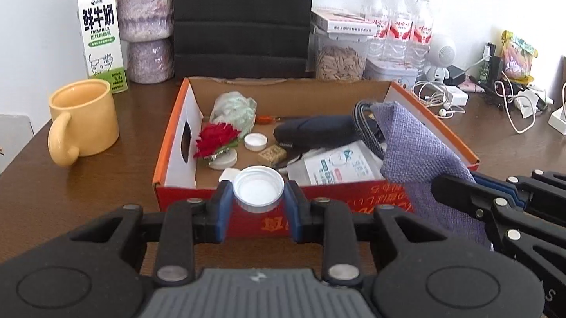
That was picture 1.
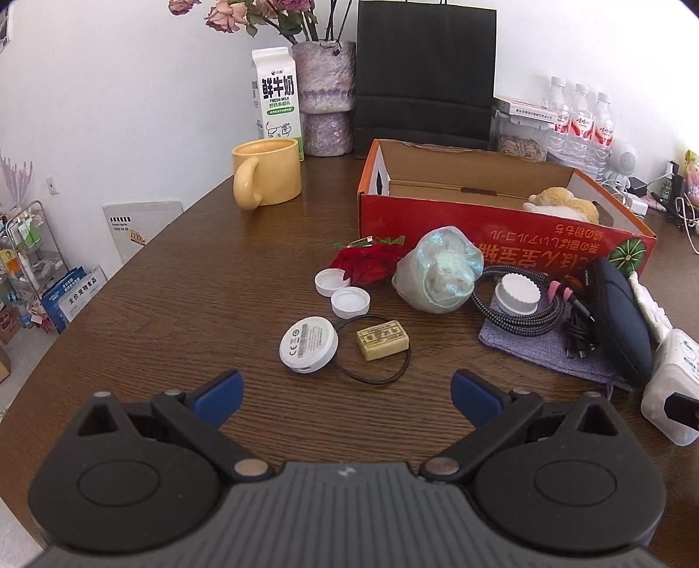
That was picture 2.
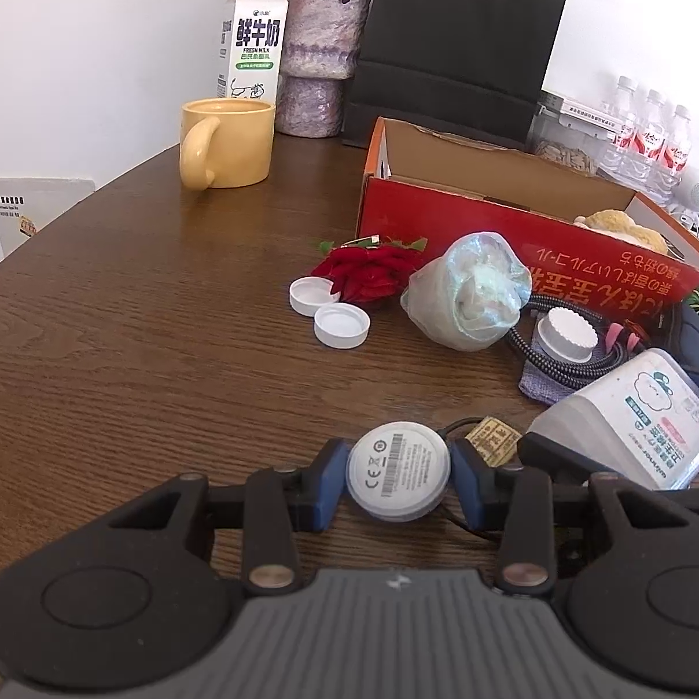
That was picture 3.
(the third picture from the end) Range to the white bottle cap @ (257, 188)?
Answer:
144 mm
